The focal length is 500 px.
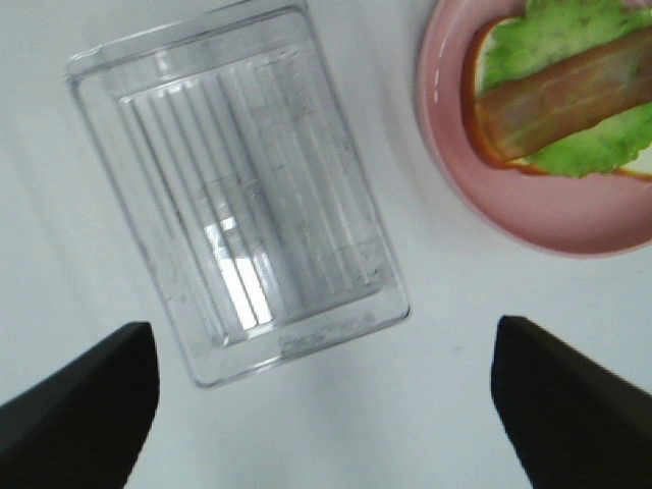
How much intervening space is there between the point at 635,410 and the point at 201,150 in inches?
11.02

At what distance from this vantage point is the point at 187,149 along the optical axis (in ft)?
1.039

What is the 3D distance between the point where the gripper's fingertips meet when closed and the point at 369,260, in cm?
21.4

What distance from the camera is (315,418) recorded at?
339 mm

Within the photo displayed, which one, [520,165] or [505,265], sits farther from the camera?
[505,265]

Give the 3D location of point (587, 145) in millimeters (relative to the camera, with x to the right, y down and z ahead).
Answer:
(160, -47, 309)

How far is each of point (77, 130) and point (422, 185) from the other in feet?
0.717

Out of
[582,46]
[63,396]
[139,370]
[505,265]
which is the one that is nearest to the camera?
[63,396]

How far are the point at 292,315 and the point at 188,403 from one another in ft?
0.292

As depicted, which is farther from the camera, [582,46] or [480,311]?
[480,311]

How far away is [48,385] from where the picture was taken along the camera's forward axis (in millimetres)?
88

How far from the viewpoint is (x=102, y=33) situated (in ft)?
1.005

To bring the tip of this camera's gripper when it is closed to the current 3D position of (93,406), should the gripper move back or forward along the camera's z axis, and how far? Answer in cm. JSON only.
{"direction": "back", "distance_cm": 3.1}

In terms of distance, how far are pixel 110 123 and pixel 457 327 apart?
0.260 m

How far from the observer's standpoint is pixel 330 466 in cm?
34.3

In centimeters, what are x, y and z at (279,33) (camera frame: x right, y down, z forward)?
(-2.8, -11.8, 31.5)

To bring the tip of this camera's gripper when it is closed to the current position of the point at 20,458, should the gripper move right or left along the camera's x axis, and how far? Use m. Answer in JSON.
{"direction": "left", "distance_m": 0.041}

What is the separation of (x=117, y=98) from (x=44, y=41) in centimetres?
5.2

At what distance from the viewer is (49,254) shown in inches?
12.39

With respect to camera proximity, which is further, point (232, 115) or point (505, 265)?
point (505, 265)

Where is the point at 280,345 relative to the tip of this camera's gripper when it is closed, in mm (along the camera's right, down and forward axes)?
(-29, 50, 212)

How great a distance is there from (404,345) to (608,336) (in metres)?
0.143

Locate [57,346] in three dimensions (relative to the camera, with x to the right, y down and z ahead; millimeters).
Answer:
(-168, 79, 321)

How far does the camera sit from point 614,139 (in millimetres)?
310

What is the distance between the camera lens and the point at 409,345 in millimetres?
340

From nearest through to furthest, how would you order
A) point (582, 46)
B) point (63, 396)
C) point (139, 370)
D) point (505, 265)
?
1. point (63, 396)
2. point (139, 370)
3. point (582, 46)
4. point (505, 265)

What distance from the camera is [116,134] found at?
12.28 inches
